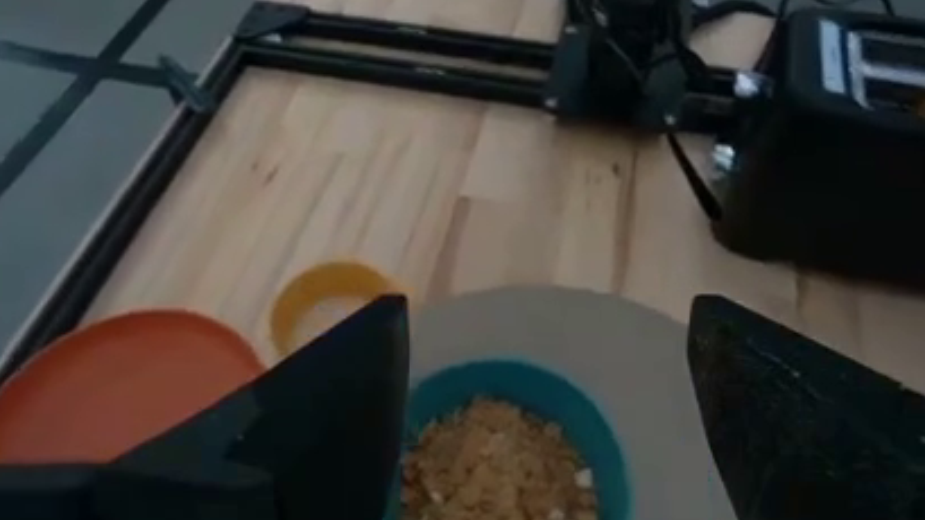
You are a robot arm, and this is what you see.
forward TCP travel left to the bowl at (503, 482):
0.244 m
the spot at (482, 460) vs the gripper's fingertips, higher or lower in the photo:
lower
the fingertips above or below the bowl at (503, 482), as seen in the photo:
above
